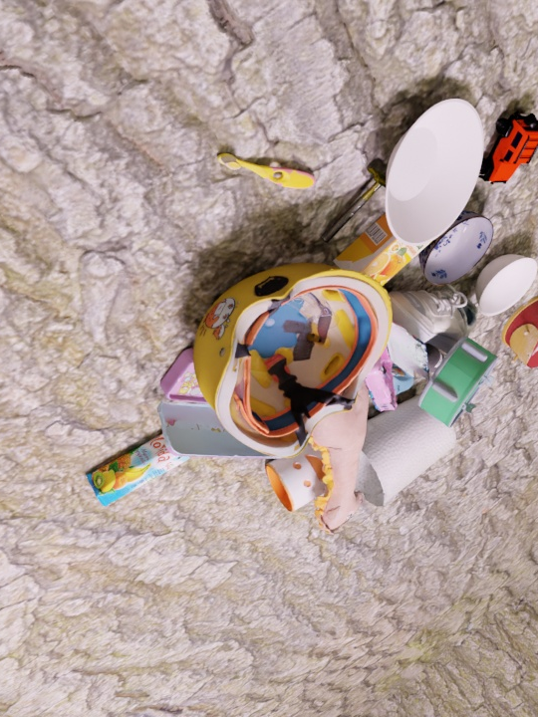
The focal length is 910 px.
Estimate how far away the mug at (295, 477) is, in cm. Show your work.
Endpoints: (270, 484), (322, 463)
Real span ~ 8.6 cm
Span in pixels = sqrt((322 - 270)**2 + (484 - 463)**2) = 56 px
Depth = focal length * real span / span in pixels = 910 * 8.6 / 56 = 139.8 cm
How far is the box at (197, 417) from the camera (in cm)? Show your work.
Endpoints: (187, 348), (265, 457)
Real span ~ 17.3 cm
Span in pixels = sqrt((265 - 187)**2 + (457 - 348)**2) = 134 px
Depth = focal length * real span / span in pixels = 910 * 17.3 / 134 = 117.5 cm
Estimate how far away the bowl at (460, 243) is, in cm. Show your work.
Endpoints: (427, 279), (490, 219)
Real span ~ 11.5 cm
Span in pixels = sqrt((490 - 427)**2 + (279 - 219)**2) = 87 px
Depth = focal length * real span / span in pixels = 910 * 11.5 / 87 = 120.3 cm
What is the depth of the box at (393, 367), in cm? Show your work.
Endpoints: (413, 337), (378, 411)
Real span ~ 11.2 cm
Span in pixels = sqrt((413 - 378)**2 + (411 - 337)**2) = 82 px
Depth = focal length * real span / span in pixels = 910 * 11.2 / 82 = 124.3 cm
